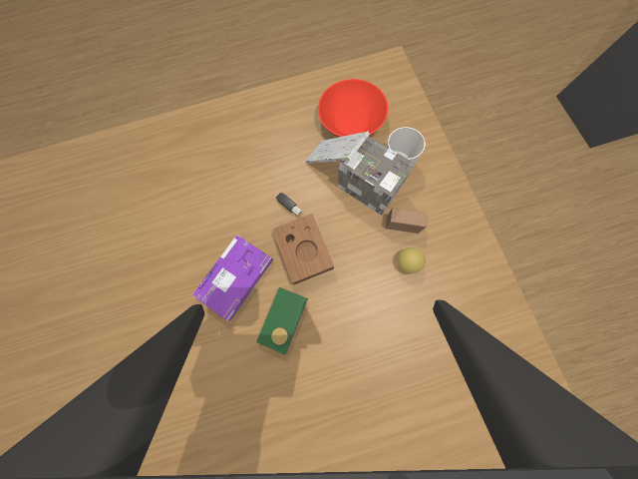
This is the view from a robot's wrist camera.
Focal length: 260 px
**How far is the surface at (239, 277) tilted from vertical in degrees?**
90°.

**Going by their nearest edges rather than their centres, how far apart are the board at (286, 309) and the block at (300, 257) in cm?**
1.3cm.

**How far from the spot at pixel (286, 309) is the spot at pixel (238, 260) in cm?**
11.5cm.

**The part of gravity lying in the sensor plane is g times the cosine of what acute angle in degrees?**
76°.

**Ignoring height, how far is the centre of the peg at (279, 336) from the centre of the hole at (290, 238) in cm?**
15.4cm.

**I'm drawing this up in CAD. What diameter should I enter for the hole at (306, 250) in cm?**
3.6cm.

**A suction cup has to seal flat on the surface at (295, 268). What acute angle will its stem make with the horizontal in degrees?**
90°.

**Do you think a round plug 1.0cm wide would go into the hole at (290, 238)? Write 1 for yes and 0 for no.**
1

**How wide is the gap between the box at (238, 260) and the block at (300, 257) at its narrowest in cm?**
1.9cm.

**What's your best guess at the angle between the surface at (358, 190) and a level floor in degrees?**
90°.

